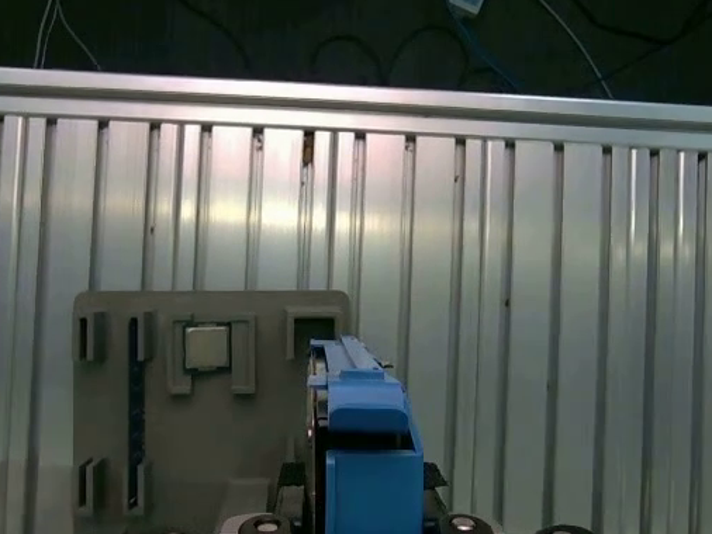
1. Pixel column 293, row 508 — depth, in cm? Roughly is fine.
13 cm.
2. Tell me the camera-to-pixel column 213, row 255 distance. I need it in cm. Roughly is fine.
43 cm.
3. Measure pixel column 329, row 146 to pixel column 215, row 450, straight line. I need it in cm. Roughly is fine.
25 cm.
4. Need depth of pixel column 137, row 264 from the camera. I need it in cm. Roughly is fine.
42 cm.
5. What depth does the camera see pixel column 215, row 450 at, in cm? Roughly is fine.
41 cm.
